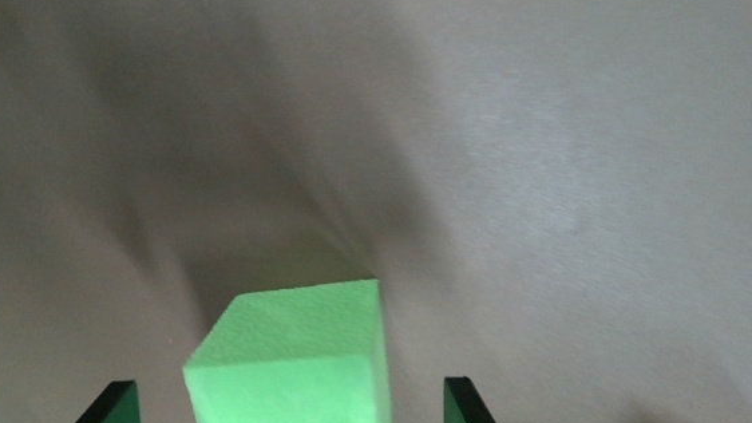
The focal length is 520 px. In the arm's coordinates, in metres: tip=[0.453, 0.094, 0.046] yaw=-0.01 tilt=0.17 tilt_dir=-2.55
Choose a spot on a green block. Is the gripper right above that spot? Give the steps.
Green block: at (287, 380)
Spot straight below the gripper: (292, 384)
Gap right in the image ≈ -0.001 m
Gap up in the image ≈ 0.005 m
Image right, in the arm's axes = (cos(yaw), sin(yaw)) = (cos(-0.01), sin(-0.01)) = (1.000, -0.010)
Image up, in the arm's axes = (-sin(yaw), cos(yaw)) = (0.010, 1.000)
Move = gap right × image right + gap up × image up = -0.001 × (1.000, -0.010) + 0.005 × (0.010, 1.000) = (-0.001, 0.005) m
Goal = tip + move = (0.453, 0.094) + (-0.001, 0.005) = (0.452, 0.099) m
Distance to move = √((-0.001)² + 0.005²) = 0.005 m
Lined up (within 0.02 m)? 0.005 < 0.02, so yes
